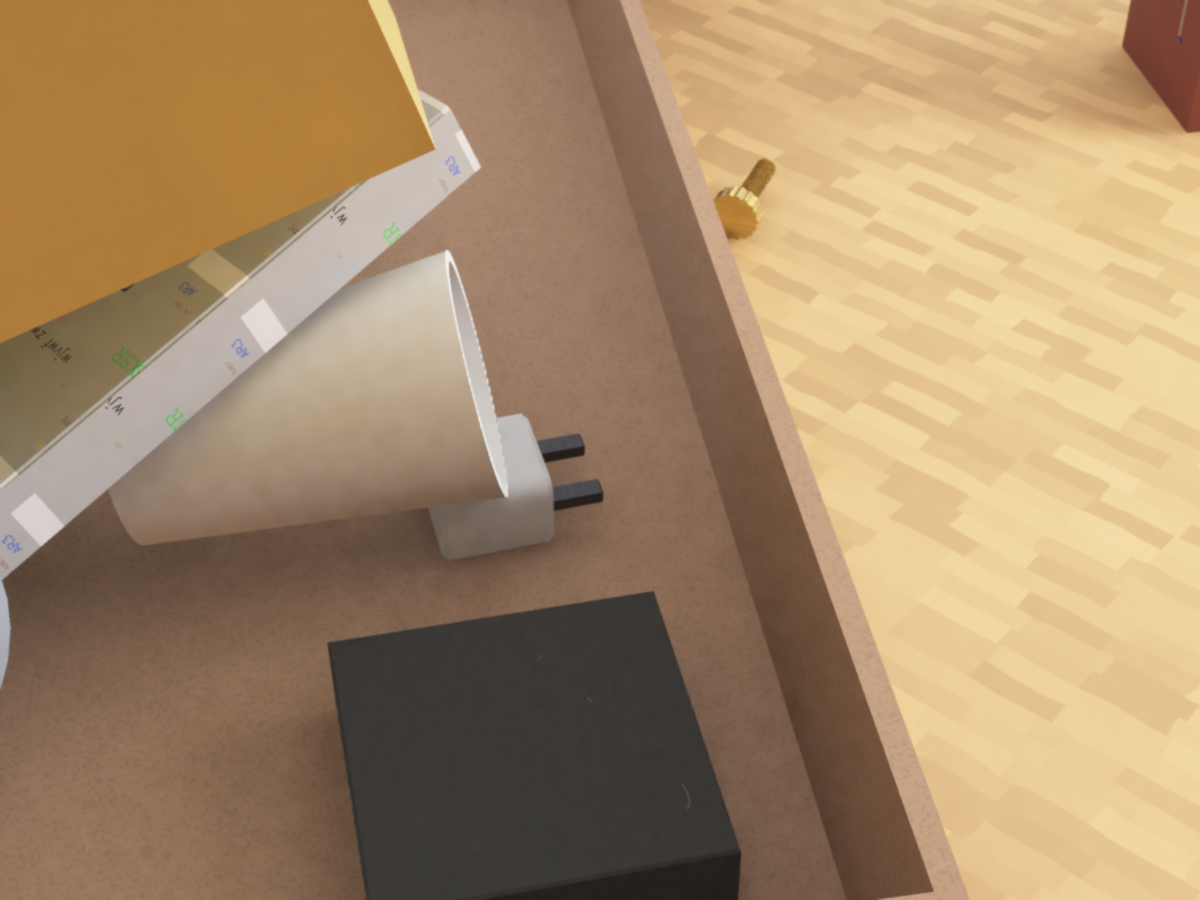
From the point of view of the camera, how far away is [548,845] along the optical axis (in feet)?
1.586

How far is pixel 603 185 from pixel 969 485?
202mm

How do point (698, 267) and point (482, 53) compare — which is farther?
point (482, 53)

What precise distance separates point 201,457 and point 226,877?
11.3 cm

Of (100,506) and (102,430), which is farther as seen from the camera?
(100,506)

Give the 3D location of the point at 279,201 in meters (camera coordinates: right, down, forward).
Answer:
(-0.066, -0.051, 0.410)

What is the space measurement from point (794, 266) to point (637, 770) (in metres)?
0.267

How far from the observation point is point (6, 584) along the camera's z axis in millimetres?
591

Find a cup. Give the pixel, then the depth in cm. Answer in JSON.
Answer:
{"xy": [334, 421], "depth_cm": 53.6}

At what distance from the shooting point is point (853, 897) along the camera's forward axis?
49.6 cm

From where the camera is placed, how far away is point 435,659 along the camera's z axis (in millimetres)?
530

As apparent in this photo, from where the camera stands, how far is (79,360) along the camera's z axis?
52.6cm

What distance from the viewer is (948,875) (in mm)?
422

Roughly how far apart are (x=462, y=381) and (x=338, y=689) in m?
0.088

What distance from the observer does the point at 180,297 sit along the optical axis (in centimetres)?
52.8

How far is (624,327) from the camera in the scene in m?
0.684

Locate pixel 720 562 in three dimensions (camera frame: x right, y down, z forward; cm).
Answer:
(3.6, 3.4, 59.7)

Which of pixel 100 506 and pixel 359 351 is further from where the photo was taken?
pixel 100 506
